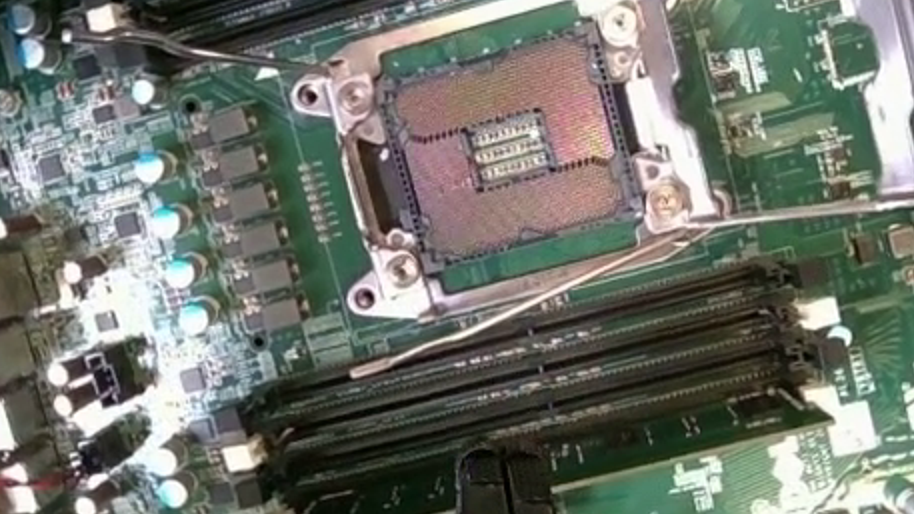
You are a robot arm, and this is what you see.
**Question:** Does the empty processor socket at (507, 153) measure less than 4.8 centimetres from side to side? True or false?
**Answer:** False.

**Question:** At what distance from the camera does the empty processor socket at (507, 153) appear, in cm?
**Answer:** 20.5 centimetres.

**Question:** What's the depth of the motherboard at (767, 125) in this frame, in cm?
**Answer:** 20.1 centimetres.

